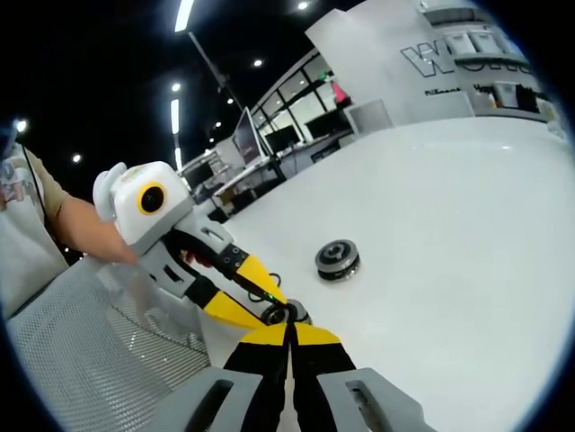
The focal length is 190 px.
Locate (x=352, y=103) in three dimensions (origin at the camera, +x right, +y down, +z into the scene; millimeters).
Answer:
(805, -1595, 1960)

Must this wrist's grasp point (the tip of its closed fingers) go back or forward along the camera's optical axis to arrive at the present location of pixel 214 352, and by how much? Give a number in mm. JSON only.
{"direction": "forward", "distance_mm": 23}

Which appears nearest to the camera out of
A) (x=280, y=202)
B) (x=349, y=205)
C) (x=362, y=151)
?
(x=349, y=205)

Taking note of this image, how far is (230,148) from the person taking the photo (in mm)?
4432

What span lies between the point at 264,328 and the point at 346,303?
76 millimetres

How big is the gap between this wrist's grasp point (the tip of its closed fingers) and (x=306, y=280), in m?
0.065

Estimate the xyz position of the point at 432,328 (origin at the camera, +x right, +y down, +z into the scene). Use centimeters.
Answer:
(9.1, 6.4, 8.3)

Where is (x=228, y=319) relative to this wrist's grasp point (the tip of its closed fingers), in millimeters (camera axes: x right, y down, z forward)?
(-52, 9, 5)

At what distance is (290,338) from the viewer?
0.291ft

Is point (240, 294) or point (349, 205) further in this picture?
point (349, 205)

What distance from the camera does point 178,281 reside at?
0.133 meters

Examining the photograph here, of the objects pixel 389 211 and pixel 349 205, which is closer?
pixel 389 211

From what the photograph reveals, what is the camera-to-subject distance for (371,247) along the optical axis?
0.597 ft

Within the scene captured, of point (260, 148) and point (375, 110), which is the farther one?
point (375, 110)

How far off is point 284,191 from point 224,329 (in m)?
0.464

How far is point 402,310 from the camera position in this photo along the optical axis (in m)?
0.109

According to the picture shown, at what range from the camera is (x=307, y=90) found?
301.1 cm

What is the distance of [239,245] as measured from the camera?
362 millimetres

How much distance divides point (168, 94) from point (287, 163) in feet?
7.178

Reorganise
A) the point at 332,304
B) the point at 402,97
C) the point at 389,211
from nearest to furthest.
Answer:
the point at 332,304, the point at 389,211, the point at 402,97

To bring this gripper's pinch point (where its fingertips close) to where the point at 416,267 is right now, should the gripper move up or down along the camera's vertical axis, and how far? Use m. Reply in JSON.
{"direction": "up", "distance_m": 0.029}

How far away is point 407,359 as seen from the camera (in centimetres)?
7.7

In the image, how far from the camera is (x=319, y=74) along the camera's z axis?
103.00 inches

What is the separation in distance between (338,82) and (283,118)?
218.4cm

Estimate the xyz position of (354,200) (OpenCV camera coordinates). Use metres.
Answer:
(0.105, -0.046, 0.295)

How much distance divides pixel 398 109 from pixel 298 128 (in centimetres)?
253.1

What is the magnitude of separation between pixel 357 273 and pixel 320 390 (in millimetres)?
131
